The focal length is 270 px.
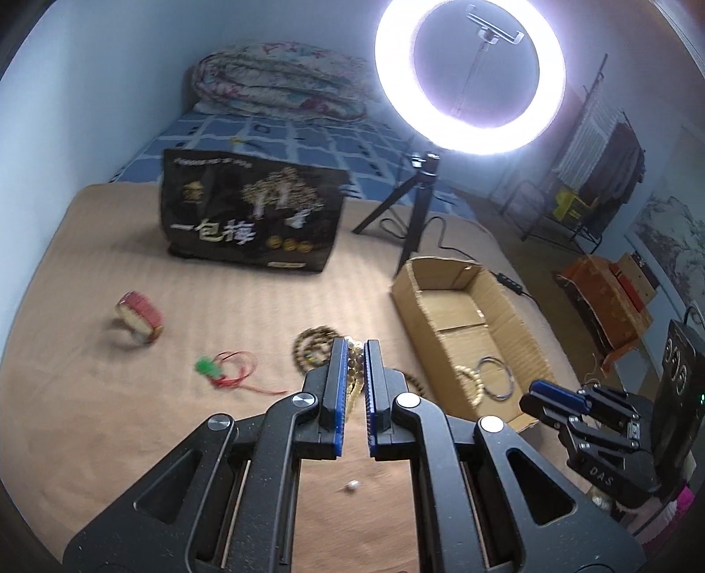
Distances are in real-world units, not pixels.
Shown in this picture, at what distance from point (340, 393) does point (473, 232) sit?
2.195 feet

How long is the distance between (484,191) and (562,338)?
138.0 centimetres

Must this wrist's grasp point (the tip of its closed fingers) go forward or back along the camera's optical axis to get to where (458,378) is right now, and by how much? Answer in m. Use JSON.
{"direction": "forward", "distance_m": 0.116}

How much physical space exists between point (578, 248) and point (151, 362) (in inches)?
137.46

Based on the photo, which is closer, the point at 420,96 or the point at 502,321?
the point at 420,96

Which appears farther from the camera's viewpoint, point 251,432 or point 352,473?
point 352,473

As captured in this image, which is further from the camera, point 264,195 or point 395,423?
point 264,195

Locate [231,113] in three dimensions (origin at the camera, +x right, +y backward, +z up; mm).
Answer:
(-455, -801, 612)

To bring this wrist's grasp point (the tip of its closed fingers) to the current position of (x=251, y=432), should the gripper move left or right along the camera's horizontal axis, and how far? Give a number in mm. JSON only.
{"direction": "left", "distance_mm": 29}

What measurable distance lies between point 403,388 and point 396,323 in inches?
10.87

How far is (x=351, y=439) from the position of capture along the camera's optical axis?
0.234 meters

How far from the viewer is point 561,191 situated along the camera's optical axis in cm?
162.4

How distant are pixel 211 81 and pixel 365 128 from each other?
72.3cm

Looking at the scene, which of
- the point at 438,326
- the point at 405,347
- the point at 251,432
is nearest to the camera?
the point at 251,432

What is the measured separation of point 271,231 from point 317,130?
74.1 centimetres

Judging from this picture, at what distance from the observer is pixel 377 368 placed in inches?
3.82

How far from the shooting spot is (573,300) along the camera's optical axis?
133.0cm

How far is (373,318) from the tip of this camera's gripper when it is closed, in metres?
0.226

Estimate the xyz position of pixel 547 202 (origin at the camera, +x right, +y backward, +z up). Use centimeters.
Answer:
(133.9, -147.2, 52.8)

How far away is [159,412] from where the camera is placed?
0.185 metres

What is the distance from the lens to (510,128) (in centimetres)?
28.6

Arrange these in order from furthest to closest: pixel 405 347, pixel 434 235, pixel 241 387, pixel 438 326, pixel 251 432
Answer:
pixel 434 235 > pixel 438 326 > pixel 405 347 > pixel 241 387 > pixel 251 432

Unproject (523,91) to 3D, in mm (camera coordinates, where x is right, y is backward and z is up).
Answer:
(229, -246, 251)

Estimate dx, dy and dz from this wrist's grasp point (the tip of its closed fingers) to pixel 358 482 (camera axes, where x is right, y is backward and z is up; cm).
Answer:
(0.4, -7.0, -15.6)

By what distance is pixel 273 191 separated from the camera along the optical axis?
29.5 cm

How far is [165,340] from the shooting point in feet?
0.777

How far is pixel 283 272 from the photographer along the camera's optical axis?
14.22 inches
